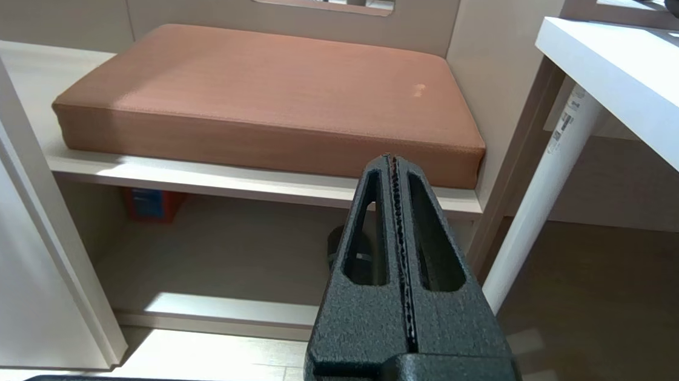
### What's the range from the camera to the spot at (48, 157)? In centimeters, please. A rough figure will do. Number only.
61

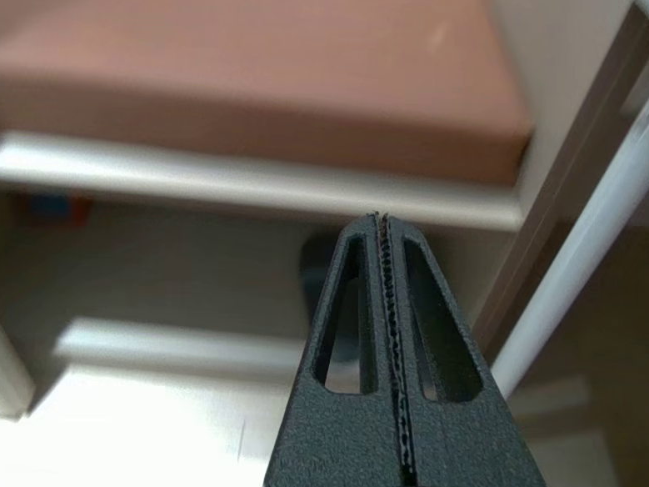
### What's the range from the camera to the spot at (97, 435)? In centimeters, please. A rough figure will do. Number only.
78

